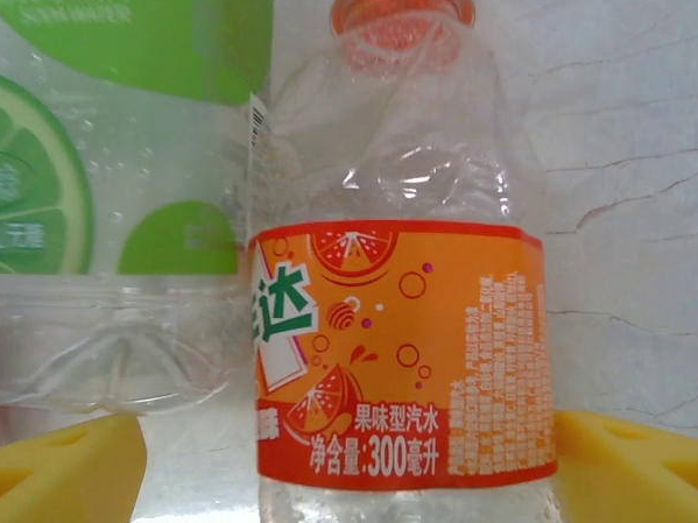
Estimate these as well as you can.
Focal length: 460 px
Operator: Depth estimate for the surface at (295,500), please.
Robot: The depth of the surface at (295,500) is 7.2 cm.
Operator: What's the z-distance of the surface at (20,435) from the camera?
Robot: The surface at (20,435) is at a depth of 13.2 cm.
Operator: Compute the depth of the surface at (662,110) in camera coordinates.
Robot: The depth of the surface at (662,110) is 11.6 cm.
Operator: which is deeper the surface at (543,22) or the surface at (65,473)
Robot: Between the surface at (543,22) and the surface at (65,473), the more distant from the lens is the surface at (543,22).
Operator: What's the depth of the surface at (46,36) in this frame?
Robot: The distance from the camera to the surface at (46,36) comes out to 7.2 cm.
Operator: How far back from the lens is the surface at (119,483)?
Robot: The depth of the surface at (119,483) is 8.3 cm.
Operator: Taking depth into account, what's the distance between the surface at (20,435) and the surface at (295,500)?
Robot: The vector from the surface at (20,435) to the surface at (295,500) has a length of 10.8 cm.
